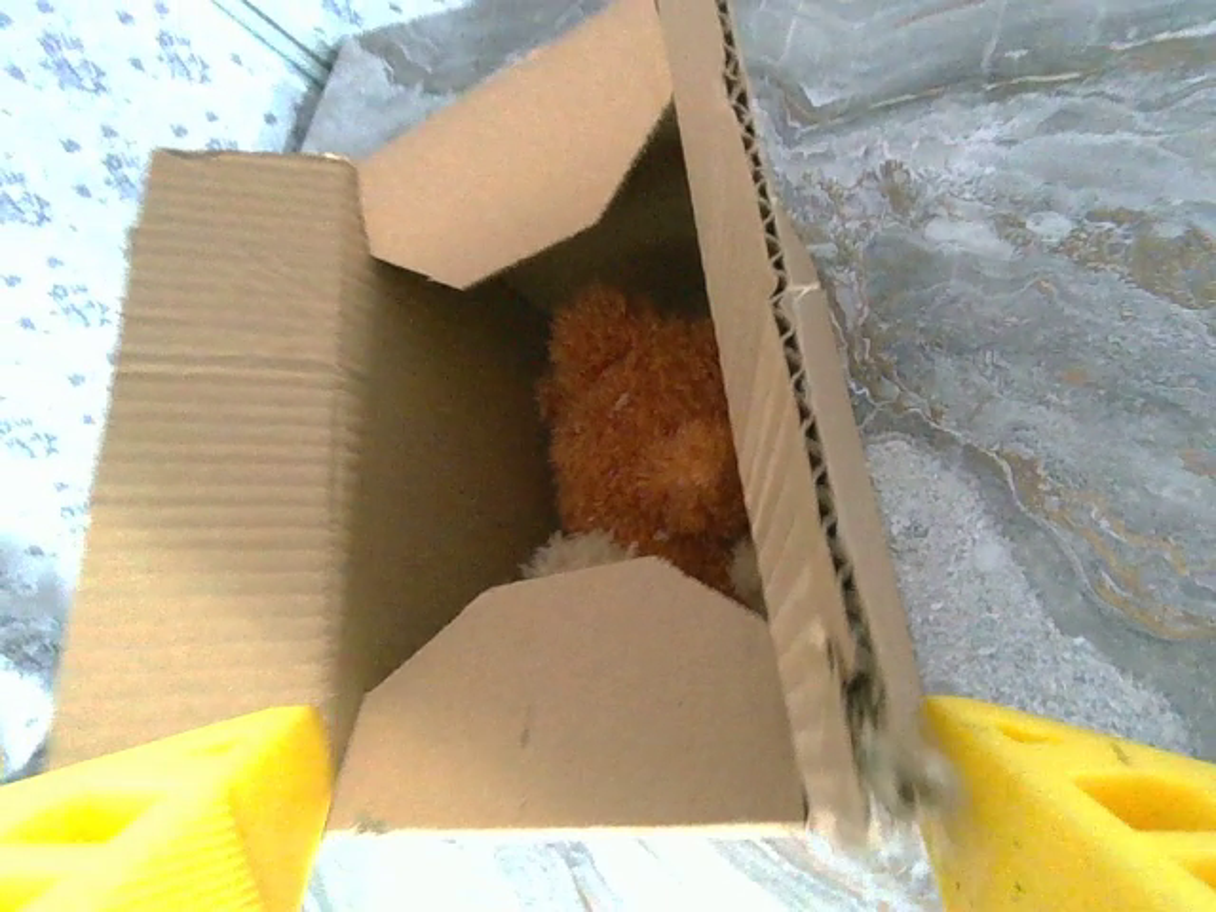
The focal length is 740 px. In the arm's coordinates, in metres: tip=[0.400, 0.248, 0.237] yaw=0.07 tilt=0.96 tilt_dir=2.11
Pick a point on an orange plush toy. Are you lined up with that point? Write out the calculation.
Orange plush toy: at (635, 413)
Going straight down, the gripper lands at: (794, 737)
Gap right in the picture: about -0.068 m
Gap up in the picture: about 0.109 m
Picture right, in the arm's axes = (cos(yaw), sin(yaw)) = (cos(0.07), sin(0.07)) = (0.998, 0.070)
Picture up, in the arm's axes = (-sin(yaw), cos(yaw)) = (-0.070, 0.998)
Move = gap right * picture right + gap up * picture up = -0.068 * (0.998, 0.070) + 0.109 * (-0.070, 0.998) = (-0.075, 0.104) m
Goal = tip + move = (0.400, 0.248) + (-0.075, 0.104) = (0.325, 0.352) m
Distance to move = sqrt((-0.075)^2 + 0.104^2) = 0.128 m
Lined up (within 0.02 m)? 0.128 >= 0.02, so no
